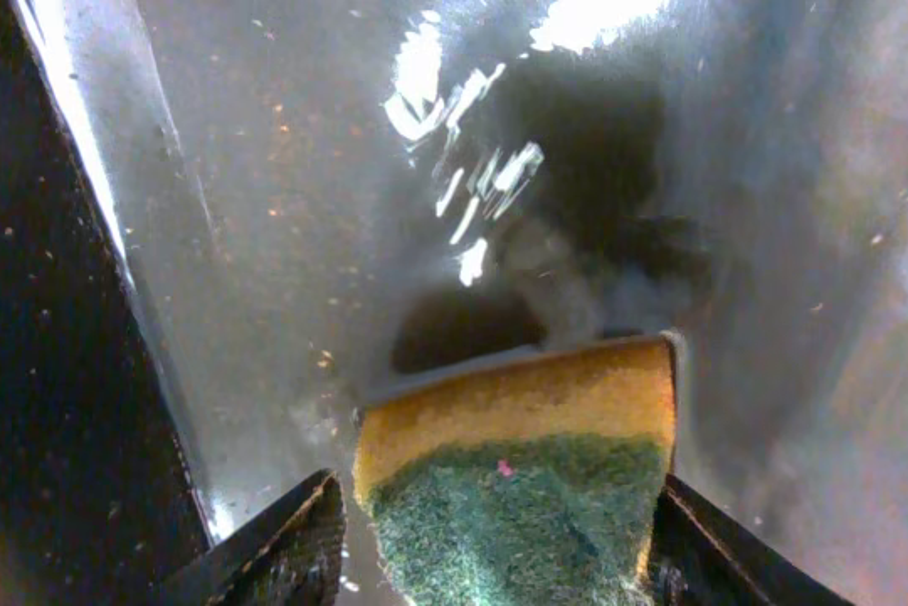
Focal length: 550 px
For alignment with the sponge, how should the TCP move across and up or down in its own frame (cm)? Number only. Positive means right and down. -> (0.4, -1.6)
